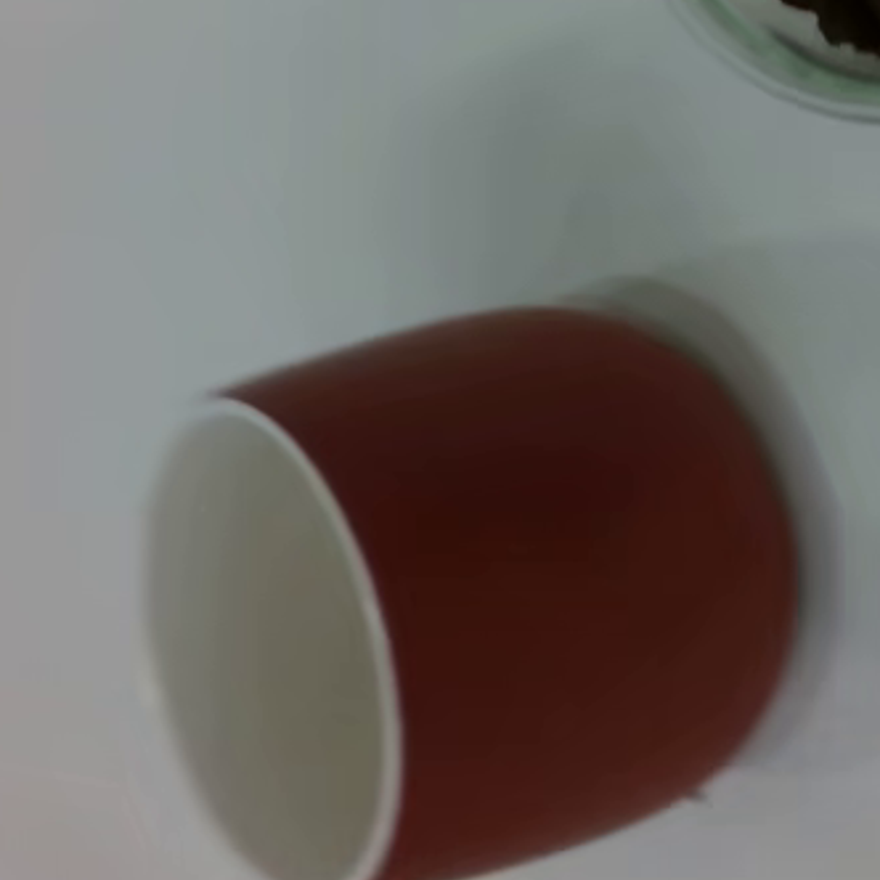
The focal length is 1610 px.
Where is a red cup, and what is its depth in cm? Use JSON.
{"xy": [473, 589], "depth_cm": 23.1}
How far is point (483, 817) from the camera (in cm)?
23.9
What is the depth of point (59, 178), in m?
0.481
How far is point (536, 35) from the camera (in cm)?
31.8
